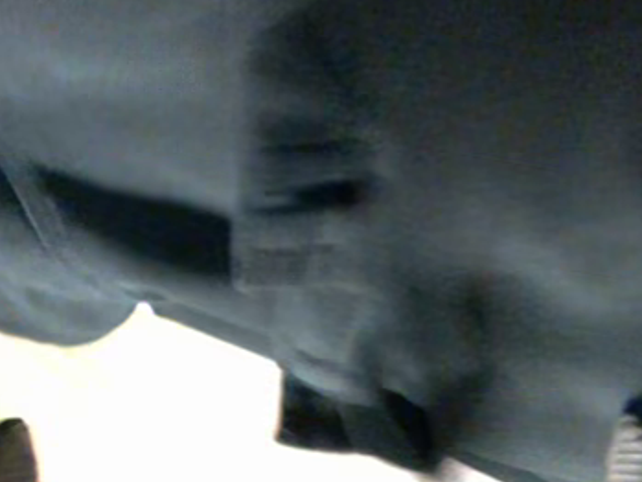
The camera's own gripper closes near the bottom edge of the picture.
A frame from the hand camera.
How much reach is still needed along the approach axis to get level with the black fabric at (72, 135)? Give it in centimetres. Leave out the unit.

6.9

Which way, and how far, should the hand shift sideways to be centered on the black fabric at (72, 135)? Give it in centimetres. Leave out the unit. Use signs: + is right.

-6.0

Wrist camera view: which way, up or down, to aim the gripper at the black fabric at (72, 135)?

up

